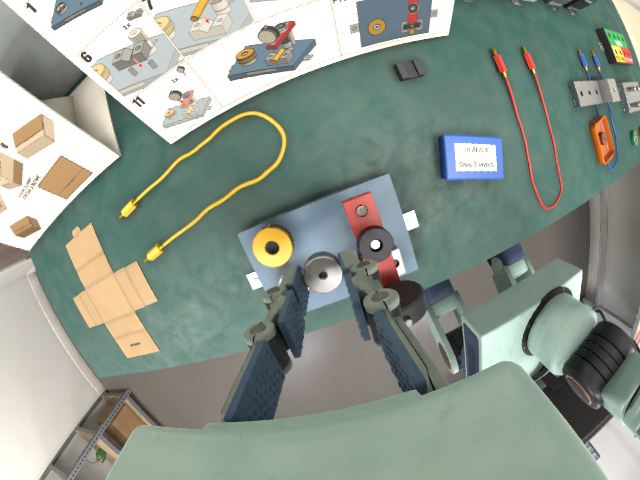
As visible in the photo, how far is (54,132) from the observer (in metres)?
0.19

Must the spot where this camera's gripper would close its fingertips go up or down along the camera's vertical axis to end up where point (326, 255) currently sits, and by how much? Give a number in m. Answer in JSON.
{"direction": "up", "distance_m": 0.019}

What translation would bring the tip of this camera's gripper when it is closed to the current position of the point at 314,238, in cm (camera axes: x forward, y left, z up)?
(14.4, 0.9, 3.2)

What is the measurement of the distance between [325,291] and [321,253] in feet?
0.09

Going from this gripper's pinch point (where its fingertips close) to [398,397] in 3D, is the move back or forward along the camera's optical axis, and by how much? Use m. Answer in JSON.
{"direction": "back", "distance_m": 0.122}

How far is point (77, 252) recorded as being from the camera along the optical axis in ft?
1.10

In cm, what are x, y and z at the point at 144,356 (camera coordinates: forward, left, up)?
(39.3, 34.9, -23.1)

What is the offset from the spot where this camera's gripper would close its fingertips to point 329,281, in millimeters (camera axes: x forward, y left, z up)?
(17, -5, 0)

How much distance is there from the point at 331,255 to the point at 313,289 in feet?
0.09

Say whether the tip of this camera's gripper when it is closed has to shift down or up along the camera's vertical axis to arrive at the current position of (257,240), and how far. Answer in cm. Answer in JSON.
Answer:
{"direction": "up", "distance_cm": 3.0}

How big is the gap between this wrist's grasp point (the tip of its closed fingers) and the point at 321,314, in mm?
211

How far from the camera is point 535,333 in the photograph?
31.0cm

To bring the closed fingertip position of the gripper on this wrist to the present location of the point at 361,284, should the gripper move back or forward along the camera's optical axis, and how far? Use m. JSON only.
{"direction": "back", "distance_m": 0.040}

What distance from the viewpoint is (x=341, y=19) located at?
211 millimetres

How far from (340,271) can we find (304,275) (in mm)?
26

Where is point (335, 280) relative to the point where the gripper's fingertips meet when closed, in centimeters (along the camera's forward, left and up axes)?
(1.7, -0.9, 0.1)

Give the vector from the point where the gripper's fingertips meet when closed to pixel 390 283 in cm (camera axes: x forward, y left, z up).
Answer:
(7.1, -6.5, -1.2)

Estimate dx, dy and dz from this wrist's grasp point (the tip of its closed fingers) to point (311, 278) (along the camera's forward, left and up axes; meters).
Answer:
(0.017, 0.008, 0.002)

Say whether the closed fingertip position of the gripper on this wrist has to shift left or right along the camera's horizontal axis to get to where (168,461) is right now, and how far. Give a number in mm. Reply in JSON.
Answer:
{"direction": "left", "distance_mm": 34}

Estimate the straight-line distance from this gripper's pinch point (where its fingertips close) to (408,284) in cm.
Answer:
9.7
